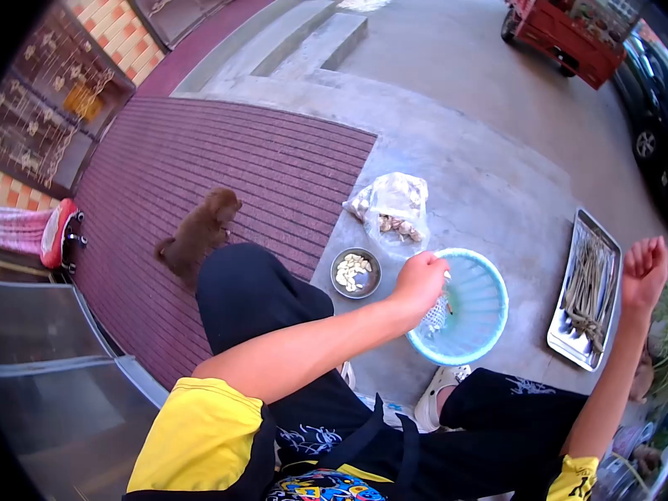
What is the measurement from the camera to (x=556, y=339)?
0.600 m

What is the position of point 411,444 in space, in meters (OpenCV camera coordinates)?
(0.128, 0.338, 0.338)

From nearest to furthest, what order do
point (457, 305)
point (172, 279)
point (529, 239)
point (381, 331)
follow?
point (381, 331) → point (457, 305) → point (529, 239) → point (172, 279)

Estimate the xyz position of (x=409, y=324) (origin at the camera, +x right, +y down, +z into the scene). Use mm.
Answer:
(86, 85, 278)

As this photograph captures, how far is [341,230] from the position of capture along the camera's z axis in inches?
31.15

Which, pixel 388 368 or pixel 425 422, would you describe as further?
pixel 388 368

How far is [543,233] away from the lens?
703mm

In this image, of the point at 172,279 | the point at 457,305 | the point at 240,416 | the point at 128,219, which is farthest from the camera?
the point at 128,219

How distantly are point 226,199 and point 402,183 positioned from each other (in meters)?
0.510

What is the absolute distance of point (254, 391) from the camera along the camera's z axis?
21.2 centimetres

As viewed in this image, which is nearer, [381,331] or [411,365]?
[381,331]

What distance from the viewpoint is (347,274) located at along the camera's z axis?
2.432ft

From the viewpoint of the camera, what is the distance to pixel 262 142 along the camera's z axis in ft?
2.975

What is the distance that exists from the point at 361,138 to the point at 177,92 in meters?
1.258

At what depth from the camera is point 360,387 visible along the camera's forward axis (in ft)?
2.247

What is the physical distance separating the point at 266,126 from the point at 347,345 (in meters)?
0.945

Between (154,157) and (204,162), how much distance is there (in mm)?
381

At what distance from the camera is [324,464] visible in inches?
11.81

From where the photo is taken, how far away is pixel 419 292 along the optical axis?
28.6 cm

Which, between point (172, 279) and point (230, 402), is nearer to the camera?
point (230, 402)

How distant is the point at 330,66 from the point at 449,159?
1259mm

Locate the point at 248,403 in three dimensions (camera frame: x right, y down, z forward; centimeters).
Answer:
(-8.2, 14.0, 19.8)

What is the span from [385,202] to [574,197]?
1.145 m
